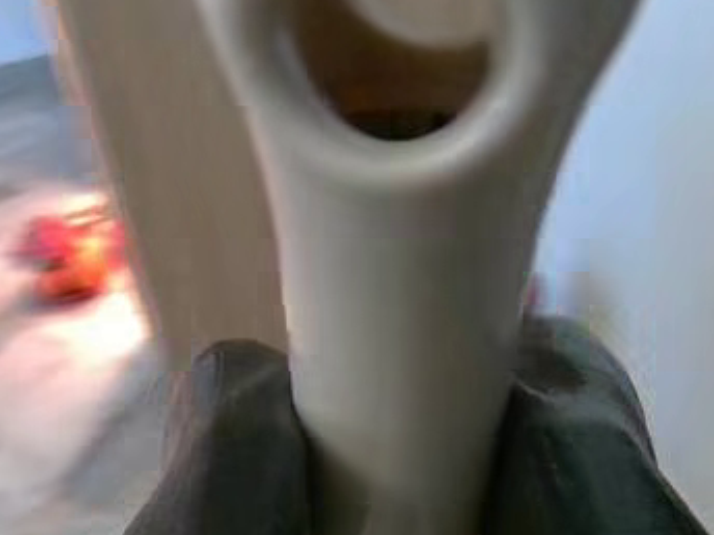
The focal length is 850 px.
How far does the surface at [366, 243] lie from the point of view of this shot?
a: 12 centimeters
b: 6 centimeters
b
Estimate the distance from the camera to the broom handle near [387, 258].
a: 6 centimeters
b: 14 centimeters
a
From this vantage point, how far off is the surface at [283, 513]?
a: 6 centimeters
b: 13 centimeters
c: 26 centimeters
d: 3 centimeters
a
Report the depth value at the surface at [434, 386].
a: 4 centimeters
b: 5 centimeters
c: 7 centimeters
c
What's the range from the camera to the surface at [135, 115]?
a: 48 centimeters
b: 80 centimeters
b
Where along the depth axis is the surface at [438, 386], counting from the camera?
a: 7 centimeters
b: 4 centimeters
a
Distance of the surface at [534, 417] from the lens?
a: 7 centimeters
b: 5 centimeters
a
